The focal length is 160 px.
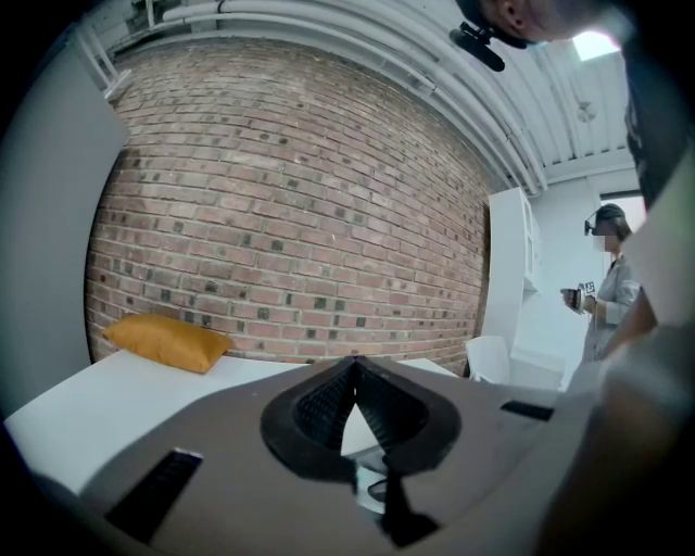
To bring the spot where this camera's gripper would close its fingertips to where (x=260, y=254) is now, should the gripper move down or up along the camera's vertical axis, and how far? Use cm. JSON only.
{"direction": "up", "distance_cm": 13.1}

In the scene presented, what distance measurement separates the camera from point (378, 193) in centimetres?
67.1

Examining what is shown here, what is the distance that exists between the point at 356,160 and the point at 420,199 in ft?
1.256

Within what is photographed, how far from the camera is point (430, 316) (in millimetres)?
809

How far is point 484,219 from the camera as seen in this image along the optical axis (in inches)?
41.50

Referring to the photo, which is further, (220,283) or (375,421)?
(220,283)

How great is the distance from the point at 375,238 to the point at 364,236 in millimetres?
51

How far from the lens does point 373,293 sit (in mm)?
671

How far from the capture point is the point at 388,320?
70.4cm

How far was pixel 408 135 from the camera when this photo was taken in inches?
29.50

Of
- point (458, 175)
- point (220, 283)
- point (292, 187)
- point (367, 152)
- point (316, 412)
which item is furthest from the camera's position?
point (458, 175)

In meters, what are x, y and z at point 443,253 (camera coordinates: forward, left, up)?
(0.838, -0.527, 0.135)

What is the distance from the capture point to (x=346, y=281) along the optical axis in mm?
626

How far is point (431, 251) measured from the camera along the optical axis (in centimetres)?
80.0

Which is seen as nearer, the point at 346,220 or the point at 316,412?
the point at 316,412

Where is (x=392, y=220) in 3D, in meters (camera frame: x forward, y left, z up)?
(0.702, -0.194, 0.255)

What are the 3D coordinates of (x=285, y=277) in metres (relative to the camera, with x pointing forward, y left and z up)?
(0.541, 0.221, 0.000)

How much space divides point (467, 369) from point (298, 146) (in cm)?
173.0

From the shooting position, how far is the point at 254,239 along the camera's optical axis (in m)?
0.499

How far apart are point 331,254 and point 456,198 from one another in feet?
3.051

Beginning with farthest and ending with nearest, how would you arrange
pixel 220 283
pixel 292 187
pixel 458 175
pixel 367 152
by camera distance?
pixel 458 175 → pixel 367 152 → pixel 292 187 → pixel 220 283

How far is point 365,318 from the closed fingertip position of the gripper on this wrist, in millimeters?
566

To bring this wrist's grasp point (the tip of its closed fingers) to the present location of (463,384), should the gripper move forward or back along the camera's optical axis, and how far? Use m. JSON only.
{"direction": "back", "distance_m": 0.051}

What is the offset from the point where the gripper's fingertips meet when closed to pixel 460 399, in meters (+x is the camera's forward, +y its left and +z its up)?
(-0.062, -0.036, 0.005)

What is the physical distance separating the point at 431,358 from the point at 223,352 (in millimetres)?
994

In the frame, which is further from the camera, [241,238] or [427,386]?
[241,238]

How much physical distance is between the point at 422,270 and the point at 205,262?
35.77 inches
